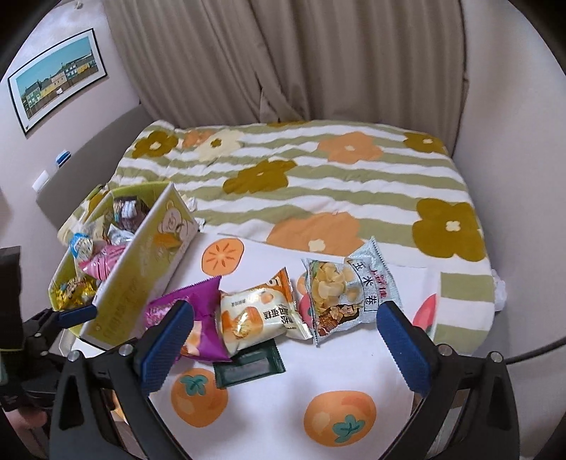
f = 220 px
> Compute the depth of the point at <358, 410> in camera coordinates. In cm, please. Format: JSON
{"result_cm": 18.5}
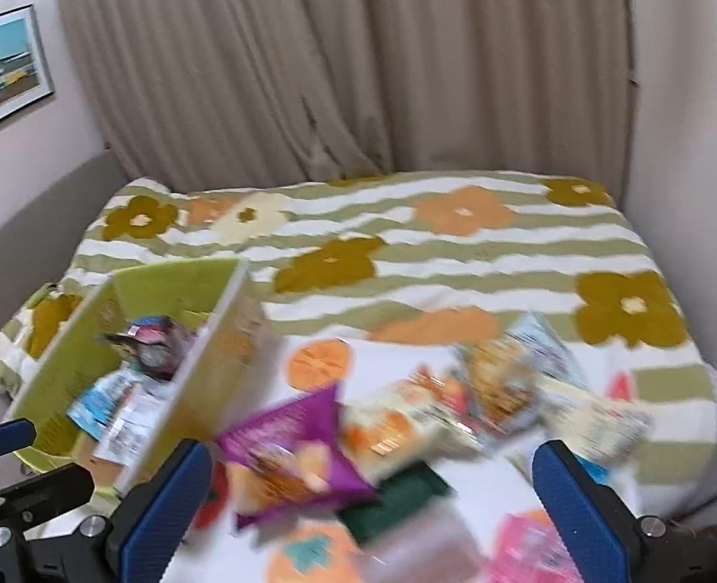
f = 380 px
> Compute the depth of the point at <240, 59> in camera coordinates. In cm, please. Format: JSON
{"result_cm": 117.0}
